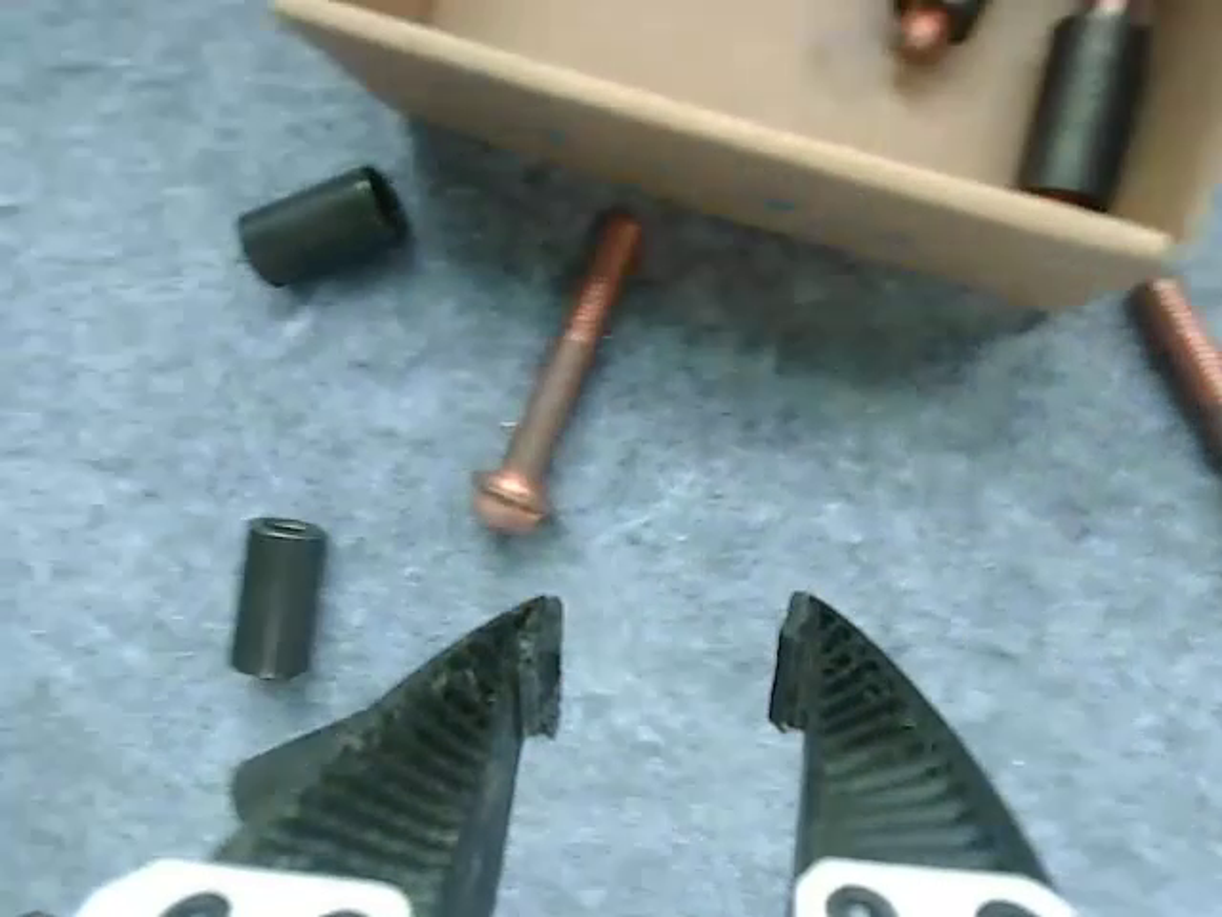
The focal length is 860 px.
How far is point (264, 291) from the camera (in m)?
0.209
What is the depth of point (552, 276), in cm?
19.7
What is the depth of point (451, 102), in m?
0.173
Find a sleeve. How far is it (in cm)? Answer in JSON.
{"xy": [279, 595], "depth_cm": 19.5}
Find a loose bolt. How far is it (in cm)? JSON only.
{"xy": [566, 375], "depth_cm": 18.8}
